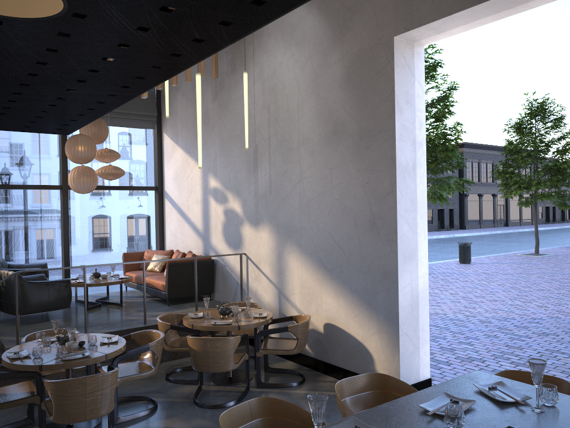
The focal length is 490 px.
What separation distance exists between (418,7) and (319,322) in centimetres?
376

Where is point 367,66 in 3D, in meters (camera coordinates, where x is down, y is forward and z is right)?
(-1.63, 5.45, 0.91)

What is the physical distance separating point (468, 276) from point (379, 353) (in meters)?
10.4

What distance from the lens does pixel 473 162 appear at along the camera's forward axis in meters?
46.2

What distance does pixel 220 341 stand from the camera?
503 centimetres

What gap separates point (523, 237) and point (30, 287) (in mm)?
34500

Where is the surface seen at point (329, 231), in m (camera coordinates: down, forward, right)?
(0.21, 6.01, 0.55)

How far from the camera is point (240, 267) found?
298 inches

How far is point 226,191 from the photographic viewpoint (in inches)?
315

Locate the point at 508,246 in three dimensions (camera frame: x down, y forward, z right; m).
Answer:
(1.77, 27.23, 12.33)

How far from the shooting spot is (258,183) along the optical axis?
23.8 feet

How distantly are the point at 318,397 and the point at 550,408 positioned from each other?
1168 millimetres

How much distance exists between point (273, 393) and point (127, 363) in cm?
163

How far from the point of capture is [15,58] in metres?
0.84

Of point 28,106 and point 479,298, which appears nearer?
point 28,106

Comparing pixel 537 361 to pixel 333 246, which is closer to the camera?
pixel 537 361

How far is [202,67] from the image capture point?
24.9ft

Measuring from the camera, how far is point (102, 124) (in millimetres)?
8226

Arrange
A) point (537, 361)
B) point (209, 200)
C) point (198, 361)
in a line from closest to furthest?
point (537, 361)
point (198, 361)
point (209, 200)

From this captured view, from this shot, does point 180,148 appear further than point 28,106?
Yes

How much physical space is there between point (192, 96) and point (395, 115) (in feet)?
15.8

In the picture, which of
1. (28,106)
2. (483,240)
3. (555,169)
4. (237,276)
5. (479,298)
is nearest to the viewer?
(28,106)

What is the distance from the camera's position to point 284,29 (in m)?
6.66
